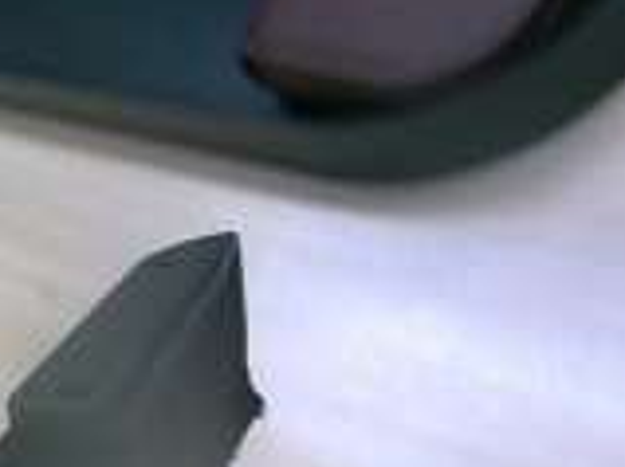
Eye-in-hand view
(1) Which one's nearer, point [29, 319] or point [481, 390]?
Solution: point [481, 390]
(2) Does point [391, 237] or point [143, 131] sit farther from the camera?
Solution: point [143, 131]
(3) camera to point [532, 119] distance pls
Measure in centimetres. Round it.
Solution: ~20 centimetres
